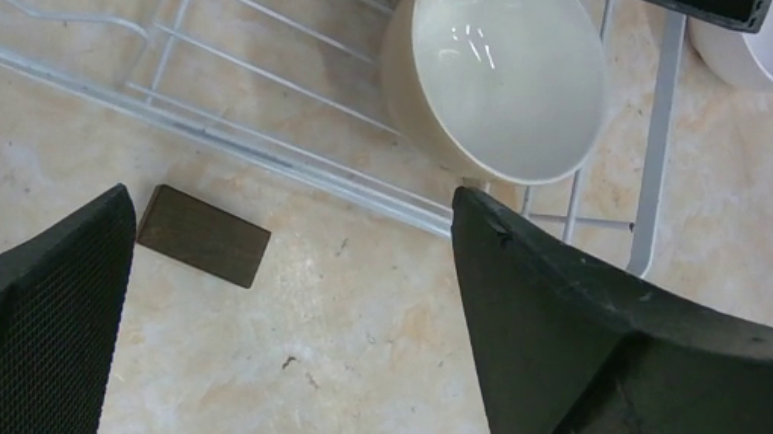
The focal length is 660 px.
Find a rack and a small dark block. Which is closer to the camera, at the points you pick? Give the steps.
Rack: at (204, 20), depth ≈ 33.9 cm
Small dark block: at (191, 232), depth ≈ 30.7 cm
Compare the depths: 30.7 < 33.9
Closer to the camera: small dark block
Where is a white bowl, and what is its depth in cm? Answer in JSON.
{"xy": [493, 82], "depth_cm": 33.2}
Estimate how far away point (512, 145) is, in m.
0.309
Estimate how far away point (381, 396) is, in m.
0.347
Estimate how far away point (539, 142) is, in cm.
30.9
